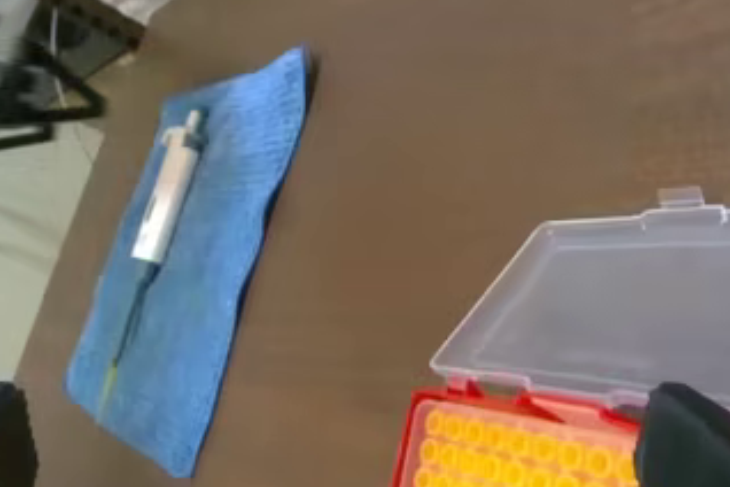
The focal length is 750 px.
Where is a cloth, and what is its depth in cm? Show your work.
Pixel: (157, 407)
Edge pixels: (124, 440), (245, 76)
Apparent size = √((245 − 124)² + (440 − 76)²) = 384 px
True size ≈ 30.6 cm
Depth = focal length × true size / apparent size = 750 × 30.6 / 384 = 59.8 cm
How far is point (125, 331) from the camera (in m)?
0.645
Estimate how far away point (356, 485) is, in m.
0.350
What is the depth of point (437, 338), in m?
0.345
